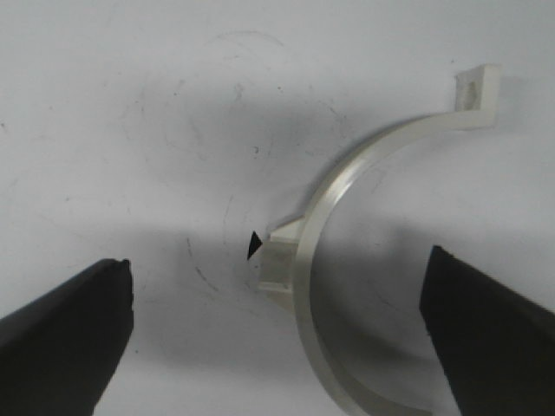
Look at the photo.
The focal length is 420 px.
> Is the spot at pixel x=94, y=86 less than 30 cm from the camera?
Yes.
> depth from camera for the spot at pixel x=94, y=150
15.6 cm.
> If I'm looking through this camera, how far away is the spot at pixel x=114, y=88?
15.5 cm.
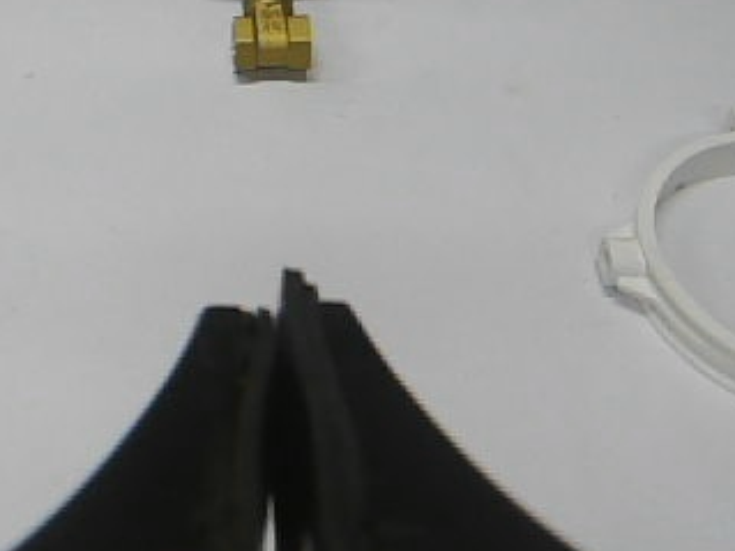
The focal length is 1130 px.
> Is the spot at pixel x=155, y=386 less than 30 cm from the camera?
No.
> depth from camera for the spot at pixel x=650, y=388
40.9 cm.
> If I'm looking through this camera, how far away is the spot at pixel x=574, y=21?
52.8 cm.
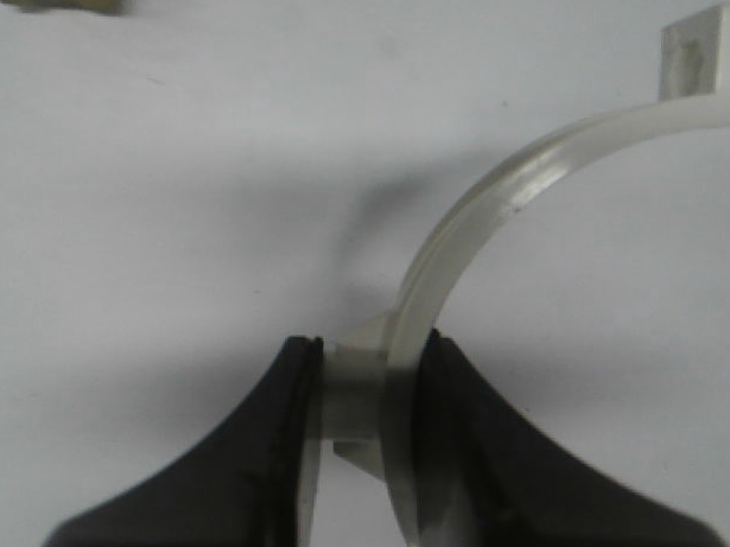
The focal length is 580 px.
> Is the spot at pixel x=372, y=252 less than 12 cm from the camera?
No.
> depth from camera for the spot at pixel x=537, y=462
7.5 cm.
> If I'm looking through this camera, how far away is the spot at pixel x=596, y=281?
21.9 cm.
